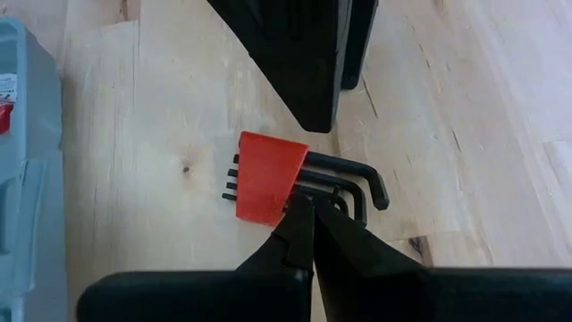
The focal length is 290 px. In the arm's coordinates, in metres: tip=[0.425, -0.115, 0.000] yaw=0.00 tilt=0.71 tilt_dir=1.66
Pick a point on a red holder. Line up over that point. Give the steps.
Red holder: at (269, 177)
Where the gripper would land: (313, 214)
Offset right in the image ≈ -0.018 m
Offset up in the image ≈ 0.015 m
Image right, in the arm's axes = (cos(yaw), sin(yaw)) = (cos(0.00), sin(0.00)) = (1.000, 0.000)
Image up, in the arm's axes = (-sin(yaw), cos(yaw)) = (0.000, 1.000)
Move = offset right × image right + offset up × image up = -0.018 × (1.000, 0.000) + 0.015 × (0.000, 1.000) = (-0.018, 0.015) m
New position = tip + move = (0.425, -0.115) + (-0.018, 0.015) = (0.407, -0.100) m
Length of the move = √((-0.018)² + 0.015²) = 0.023 m
Lined up already (within 0.02 m)? 0.023 ≥ 0.02, so no
